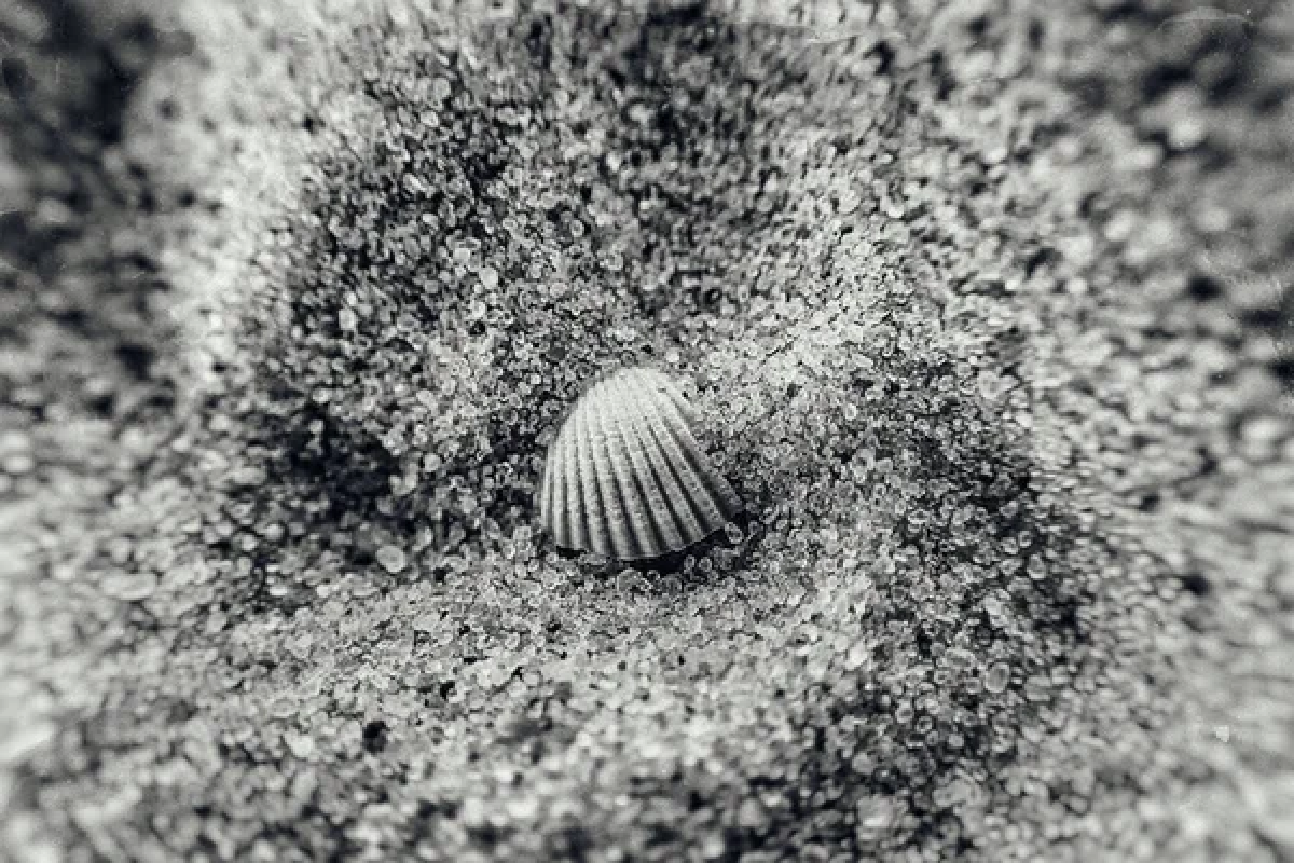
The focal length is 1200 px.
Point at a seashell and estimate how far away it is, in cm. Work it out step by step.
Pixel: (632, 473)
Edge pixels: (607, 378), (654, 555)
Size in pixels = √((654 − 607)² + (555 − 378)²) = 183 px
Physical size ≈ 1.3 cm
Depth = focal length × physical size ÷ size in pixels = 1200 × 1.3 ÷ 183 = 8.5 cm
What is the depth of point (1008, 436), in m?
0.076
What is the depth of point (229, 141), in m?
0.075
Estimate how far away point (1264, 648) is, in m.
0.068
